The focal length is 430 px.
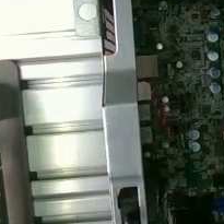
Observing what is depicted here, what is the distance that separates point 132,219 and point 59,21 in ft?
0.70

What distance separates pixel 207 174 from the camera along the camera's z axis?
0.35 m

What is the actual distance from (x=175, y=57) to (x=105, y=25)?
0.14 metres

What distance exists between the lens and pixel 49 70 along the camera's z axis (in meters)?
0.38

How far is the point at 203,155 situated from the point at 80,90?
11.8cm

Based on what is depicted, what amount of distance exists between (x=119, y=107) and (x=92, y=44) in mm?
176

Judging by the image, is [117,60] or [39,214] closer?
[117,60]

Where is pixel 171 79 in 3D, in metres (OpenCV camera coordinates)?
(0.048, -0.027, 0.347)

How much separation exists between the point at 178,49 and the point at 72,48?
9.2cm

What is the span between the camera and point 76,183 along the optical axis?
1.259 feet

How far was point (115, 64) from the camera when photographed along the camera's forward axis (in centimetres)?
21.9

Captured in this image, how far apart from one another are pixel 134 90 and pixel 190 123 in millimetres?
151

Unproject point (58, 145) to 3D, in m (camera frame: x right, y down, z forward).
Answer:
(-0.045, 0.029, 0.383)

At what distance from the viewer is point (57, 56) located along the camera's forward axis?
0.38 meters

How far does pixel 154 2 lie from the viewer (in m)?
0.34

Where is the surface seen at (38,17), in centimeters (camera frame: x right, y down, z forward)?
(-6.2, -8.1, 37.3)

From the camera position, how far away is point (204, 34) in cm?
34.0

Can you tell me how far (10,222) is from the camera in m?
0.39

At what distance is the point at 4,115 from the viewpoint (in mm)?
378
